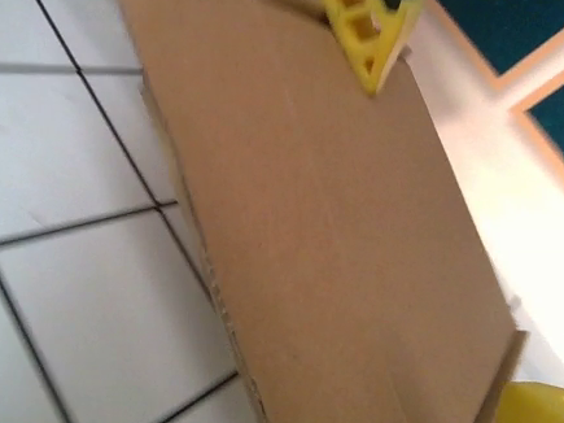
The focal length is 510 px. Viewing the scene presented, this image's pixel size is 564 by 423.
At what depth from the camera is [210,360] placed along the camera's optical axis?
249 millimetres

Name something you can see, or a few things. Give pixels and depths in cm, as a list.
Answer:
- cardboard [336, 247]: 14.6 cm

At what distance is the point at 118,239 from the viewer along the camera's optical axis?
252mm

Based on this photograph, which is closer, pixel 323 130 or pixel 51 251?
pixel 323 130

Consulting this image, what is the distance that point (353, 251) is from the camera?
6.00 inches

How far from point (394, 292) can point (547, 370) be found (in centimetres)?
43.0

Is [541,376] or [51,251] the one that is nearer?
[51,251]

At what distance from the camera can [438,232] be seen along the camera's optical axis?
215 millimetres

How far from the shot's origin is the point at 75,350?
205mm

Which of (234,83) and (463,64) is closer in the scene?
(234,83)

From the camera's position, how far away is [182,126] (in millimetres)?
137

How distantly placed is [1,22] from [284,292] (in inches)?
9.91

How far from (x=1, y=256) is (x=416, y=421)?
0.171 metres

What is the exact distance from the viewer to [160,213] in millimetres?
282

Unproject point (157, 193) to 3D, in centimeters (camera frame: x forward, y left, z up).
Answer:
(28.8, 7.1, 1.0)

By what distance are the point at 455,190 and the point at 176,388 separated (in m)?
0.162

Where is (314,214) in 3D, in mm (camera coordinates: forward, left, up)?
(144, -9, -1)

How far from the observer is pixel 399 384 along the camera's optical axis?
0.487ft
